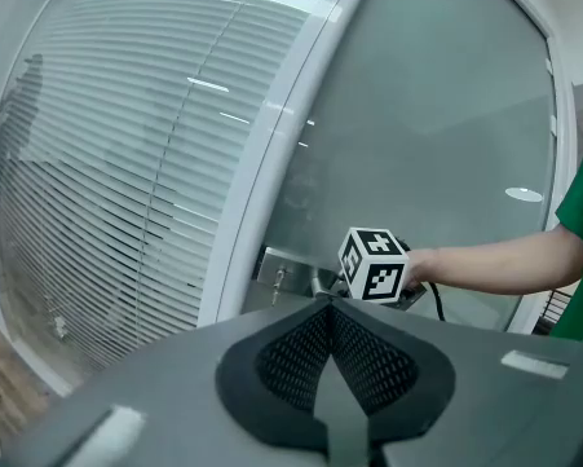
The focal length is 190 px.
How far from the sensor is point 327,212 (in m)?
0.34

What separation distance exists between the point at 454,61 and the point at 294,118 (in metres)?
0.43

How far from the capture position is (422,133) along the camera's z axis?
30.0 centimetres

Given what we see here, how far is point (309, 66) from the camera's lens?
9.71 inches

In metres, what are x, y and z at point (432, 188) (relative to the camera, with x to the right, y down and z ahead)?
(0.285, -0.087, 0.325)

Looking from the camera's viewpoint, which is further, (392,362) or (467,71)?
(467,71)

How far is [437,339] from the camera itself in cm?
5.5

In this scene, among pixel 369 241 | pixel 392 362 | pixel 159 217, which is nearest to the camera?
pixel 392 362

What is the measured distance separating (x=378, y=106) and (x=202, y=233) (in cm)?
39.1

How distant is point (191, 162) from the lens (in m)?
0.30

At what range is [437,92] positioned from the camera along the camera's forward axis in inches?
10.80

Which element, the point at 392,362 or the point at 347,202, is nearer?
the point at 392,362

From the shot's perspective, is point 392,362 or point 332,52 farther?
point 332,52

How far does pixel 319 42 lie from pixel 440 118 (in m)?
0.29

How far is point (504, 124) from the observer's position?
10.82 inches

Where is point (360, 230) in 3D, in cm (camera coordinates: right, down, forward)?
(9.2, -0.2, 25.4)

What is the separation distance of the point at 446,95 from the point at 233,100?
1.452ft

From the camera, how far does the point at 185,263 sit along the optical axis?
1.130 feet

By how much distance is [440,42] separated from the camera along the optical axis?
23.8 centimetres

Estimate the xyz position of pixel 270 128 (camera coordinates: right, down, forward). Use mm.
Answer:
(-36, -156, 271)

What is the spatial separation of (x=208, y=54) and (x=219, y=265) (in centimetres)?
36.6

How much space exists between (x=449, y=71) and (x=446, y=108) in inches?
4.05

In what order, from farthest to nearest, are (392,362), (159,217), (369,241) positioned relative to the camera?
(159,217) > (369,241) > (392,362)
